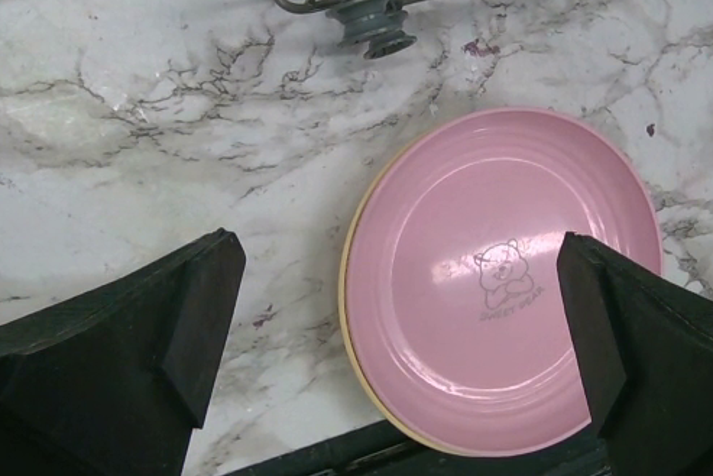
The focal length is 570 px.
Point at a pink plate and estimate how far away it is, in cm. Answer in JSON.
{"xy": [459, 336], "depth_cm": 33.4}
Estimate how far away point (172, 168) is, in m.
0.288
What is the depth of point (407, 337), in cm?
32.2
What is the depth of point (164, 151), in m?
0.287
